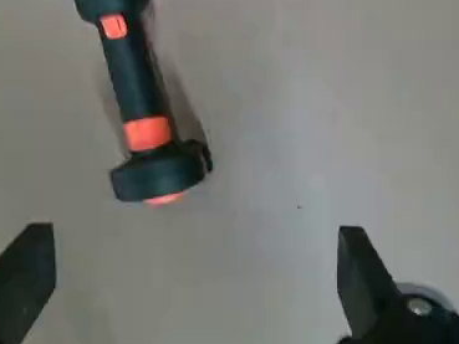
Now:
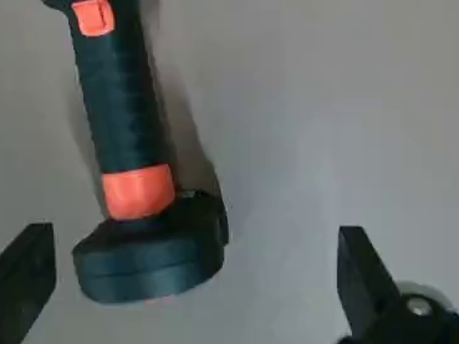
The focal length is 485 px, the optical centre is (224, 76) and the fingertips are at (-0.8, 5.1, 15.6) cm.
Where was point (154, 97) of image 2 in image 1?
[154, 76]
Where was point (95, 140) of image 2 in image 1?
[118, 102]
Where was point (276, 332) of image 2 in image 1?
[255, 235]
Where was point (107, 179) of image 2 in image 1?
[127, 126]
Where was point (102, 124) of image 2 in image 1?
[123, 91]
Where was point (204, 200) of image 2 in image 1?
[193, 144]
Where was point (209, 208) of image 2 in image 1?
[196, 146]
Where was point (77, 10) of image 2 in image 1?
[103, 23]
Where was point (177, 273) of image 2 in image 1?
[175, 179]
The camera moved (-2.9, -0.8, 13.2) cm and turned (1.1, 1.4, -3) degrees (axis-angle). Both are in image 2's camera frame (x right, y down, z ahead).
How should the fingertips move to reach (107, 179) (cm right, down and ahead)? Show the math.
In image 1: (127, 126)
Lens distortion: small
With the camera's turn undone = (127, 126) rotated by (-1.1, -1.4, 3) degrees = (112, 130)
Parallax in y = 130 - 179 = -49 px
Pixels from centre = 130 - 76 = 54 px
Depth = (focal length * move down - pixels from centre * move ahead) / parallax = (485 * (-0.8) - 54 * 13.2) / (-49) = (-388 - 712.8) / (-49) = -1100.8 / (-49) = 22.5 cm
Right of the camera = (x - centre x) * depth / focal length = (107 - 224) * 22.5 / 485 = -5.4 cm
Down from the camera = (y - centre y) * depth / focal length = (179 - 76) * 22.5 / 485 = 4.8 cm
From the fingertips = (right, down, depth) - fingertips = (-5.4, 4.8, 22.5) - (-0.8, 5.1, 15.6) = (-4.6, -0.3, 6.9) cm
Between the fingers? no
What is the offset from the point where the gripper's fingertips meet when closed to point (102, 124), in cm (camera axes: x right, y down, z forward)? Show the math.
In image 1: (123, 91)
Lens distortion: small
With the camera's turn undone = (123, 91) rotated by (-1.1, -1.4, 3) degrees = (110, 95)
Parallax in y = 95 - 124 = -29 px
Pixels from centre = 95 - 76 = 19 px
Depth = (focal length * move down - pixels from centre * move ahead) / parallax = (485 * (-0.8) - 19 * 13.2) / (-29) = (-388 - 250.8) / (-29) = -638.8 / (-29) = 22.0 cm
Right of the camera = (x - centre x) * depth / focal length = (102 - 224) * 22.0 / 485 = -5.5 cm
Down from the camera = (y - centre y) * depth / focal length = (124 - 76) * 22.0 / 485 = 2.2 cm
From the fingertips = (right, down, depth) - fingertips = (-5.5, 2.2, 22.0) - (-0.8, 5.1, 15.6) = (-4.7, -2.9, 6.4) cm
Between the fingers? no
